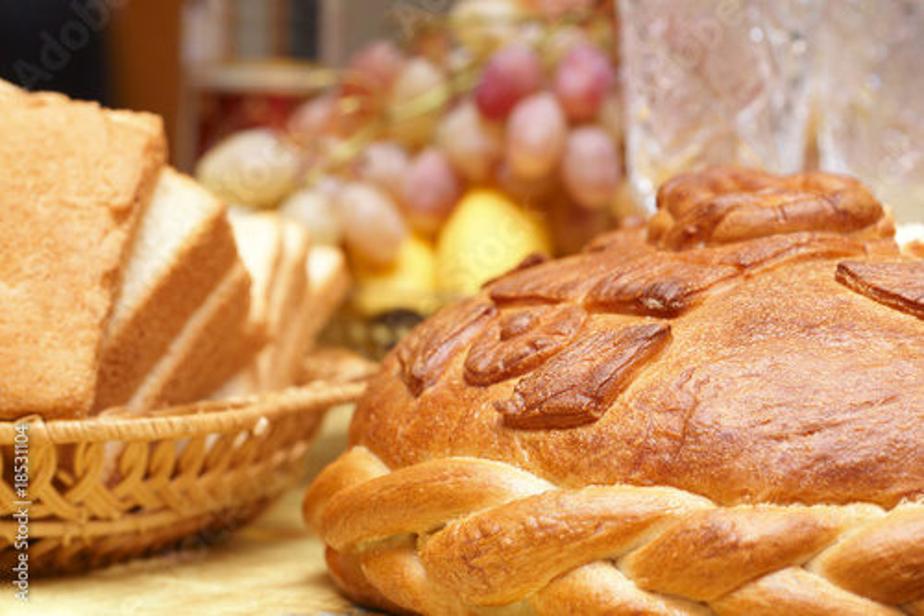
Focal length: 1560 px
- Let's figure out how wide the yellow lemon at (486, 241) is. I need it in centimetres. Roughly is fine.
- ~5 cm
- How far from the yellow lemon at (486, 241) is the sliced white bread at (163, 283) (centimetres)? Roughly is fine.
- ~17 cm
